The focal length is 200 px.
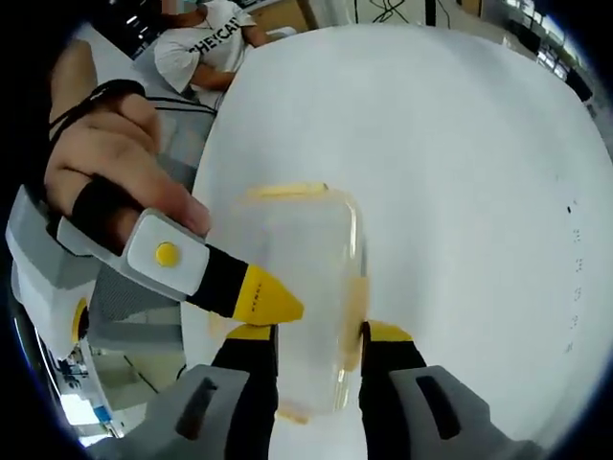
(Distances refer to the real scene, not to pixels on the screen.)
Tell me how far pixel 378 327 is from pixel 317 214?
0.449ft

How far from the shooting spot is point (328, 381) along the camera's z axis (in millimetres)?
172

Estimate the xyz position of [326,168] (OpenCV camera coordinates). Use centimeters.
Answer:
(1.4, -7.3, 21.7)

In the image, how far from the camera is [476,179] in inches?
6.53

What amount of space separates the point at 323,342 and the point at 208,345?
0.543ft

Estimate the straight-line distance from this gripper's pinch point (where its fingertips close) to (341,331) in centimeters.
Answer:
6.8

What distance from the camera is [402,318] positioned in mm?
166

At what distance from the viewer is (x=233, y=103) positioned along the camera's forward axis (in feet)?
1.00

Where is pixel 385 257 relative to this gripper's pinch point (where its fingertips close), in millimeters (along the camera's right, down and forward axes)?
(56, -33, 55)

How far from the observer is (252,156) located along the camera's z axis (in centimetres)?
25.5

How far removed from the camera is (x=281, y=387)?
183 mm

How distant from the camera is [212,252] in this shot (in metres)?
0.07

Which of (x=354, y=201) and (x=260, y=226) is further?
(x=260, y=226)

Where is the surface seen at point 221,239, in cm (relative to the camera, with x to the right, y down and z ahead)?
(-11.8, 0.7, 24.2)

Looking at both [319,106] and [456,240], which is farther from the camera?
[319,106]

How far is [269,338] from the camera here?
85 mm

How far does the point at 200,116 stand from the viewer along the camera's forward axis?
0.988 ft

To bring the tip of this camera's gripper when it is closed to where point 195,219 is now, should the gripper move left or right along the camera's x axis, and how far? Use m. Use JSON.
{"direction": "left", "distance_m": 0.058}

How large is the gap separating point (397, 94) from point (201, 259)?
293 mm

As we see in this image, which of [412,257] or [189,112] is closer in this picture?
[412,257]

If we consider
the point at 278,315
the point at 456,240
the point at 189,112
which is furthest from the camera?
the point at 189,112

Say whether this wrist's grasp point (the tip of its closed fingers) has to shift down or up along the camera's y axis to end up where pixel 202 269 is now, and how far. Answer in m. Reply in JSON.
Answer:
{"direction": "up", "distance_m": 0.043}

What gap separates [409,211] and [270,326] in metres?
0.16

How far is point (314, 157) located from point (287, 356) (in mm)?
226

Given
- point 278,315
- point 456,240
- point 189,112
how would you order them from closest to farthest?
point 278,315, point 456,240, point 189,112

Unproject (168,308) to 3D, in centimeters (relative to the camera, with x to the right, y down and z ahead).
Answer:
(-23.8, 12.2, 25.3)

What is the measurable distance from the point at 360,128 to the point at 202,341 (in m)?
0.35
